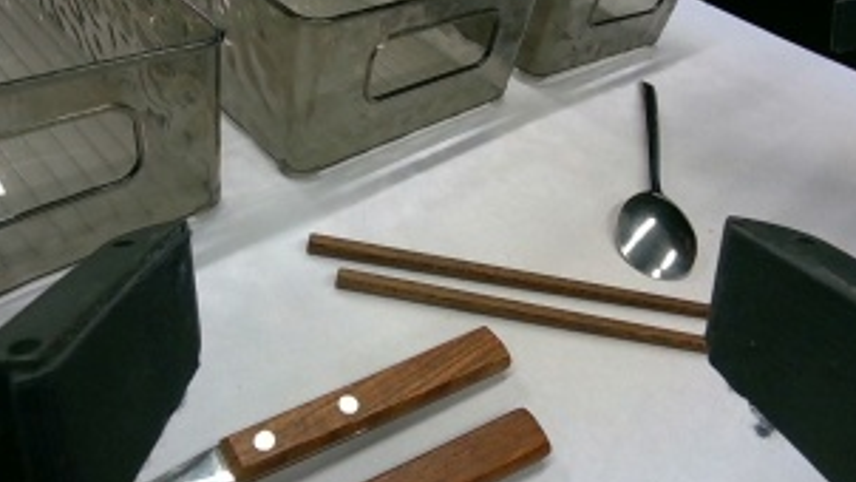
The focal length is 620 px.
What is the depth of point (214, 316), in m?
0.210
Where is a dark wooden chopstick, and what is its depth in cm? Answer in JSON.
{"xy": [335, 248], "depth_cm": 23.9}
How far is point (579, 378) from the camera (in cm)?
21.7
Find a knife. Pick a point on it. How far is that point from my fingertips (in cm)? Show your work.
Where the fingertips would meet: at (460, 239), depth ≈ 11.2 cm
Knife: at (324, 423), depth ≈ 17.7 cm
Forward = object depth - fingertip depth = 17.7 - 11.2 = 6.5 cm
Right of the fingertips ≈ -3.3 cm
Down from the fingertips ≈ 5.7 cm
Total distance = √(forward² + right² + down²) = √(6.5² + (-3.3)² + 5.7²) = 9.3 cm
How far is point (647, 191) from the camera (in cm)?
31.3
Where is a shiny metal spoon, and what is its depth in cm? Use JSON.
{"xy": [653, 233], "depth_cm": 28.4}
